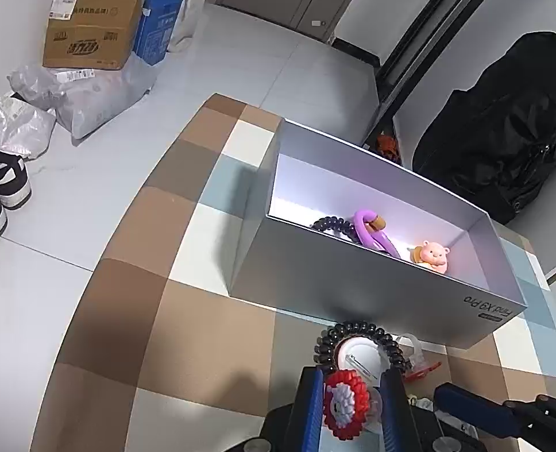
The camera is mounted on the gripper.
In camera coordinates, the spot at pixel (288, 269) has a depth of 17.2cm.
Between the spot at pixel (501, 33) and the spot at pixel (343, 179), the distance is 104.2cm.
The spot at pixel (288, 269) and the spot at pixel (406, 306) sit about 7.4cm from each other.
